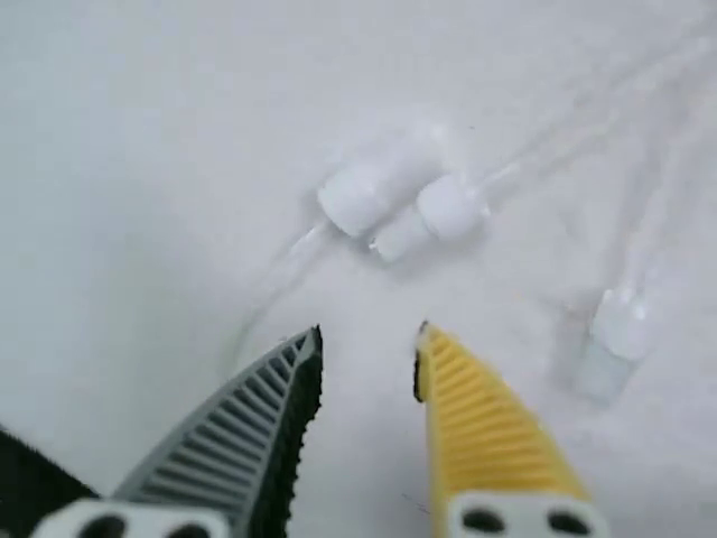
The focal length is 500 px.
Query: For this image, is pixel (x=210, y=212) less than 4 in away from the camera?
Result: no
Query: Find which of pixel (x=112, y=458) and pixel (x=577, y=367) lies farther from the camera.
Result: pixel (x=112, y=458)
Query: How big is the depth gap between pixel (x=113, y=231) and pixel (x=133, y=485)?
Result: 6.0 in
